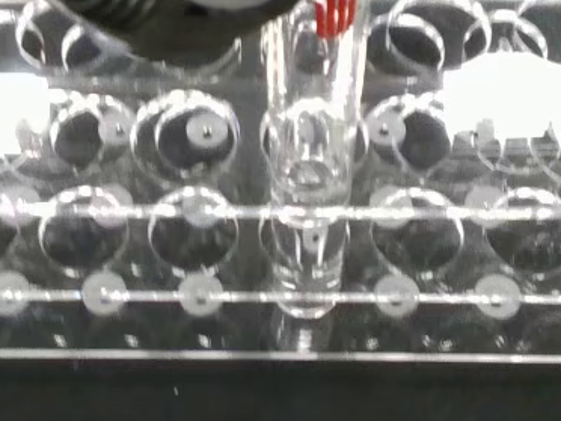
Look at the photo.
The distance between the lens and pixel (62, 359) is 0.220 m.
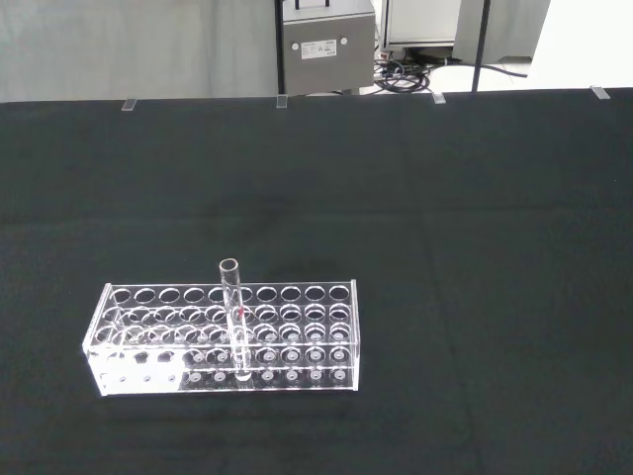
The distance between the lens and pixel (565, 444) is 0.547 m.
